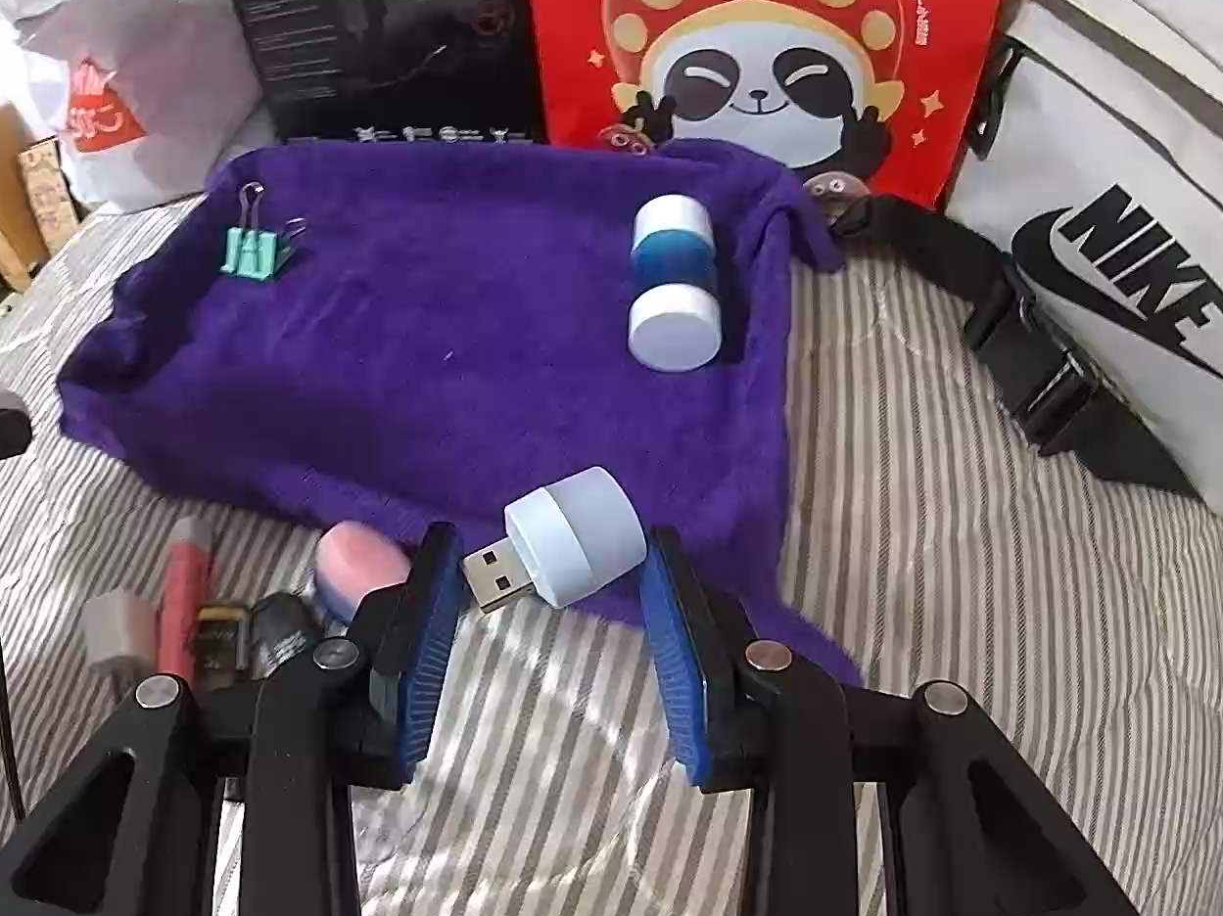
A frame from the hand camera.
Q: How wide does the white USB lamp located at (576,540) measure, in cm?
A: 2.2
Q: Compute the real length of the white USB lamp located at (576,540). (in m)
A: 0.035
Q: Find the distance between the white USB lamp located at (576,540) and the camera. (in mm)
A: 108
